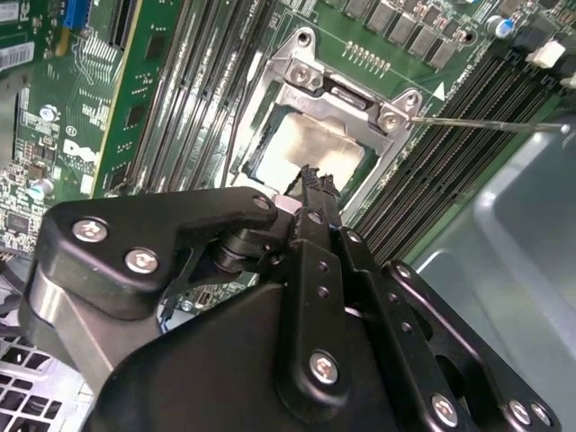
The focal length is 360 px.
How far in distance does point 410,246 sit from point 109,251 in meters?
0.178

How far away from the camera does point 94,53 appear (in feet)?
0.502

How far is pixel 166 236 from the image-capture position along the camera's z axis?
0.079m

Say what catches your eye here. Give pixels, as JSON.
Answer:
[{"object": "thin steel wire lever", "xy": [485, 124]}]

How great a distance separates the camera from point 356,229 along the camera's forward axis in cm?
20.3

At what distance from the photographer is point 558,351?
0.127 metres

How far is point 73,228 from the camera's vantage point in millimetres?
67

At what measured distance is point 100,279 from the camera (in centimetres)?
6.4

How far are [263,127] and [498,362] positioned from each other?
12.7 cm

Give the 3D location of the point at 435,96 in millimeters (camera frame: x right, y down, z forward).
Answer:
(68, -54, 162)

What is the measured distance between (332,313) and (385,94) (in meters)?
0.118

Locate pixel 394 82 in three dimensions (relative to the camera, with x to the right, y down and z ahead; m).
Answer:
(0.048, -0.059, 0.159)

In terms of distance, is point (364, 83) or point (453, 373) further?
point (364, 83)

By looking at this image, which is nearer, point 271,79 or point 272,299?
point 272,299

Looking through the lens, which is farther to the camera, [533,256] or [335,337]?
[533,256]

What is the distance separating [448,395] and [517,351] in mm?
95

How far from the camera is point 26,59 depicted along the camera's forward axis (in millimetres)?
125

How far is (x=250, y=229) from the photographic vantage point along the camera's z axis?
0.353 feet
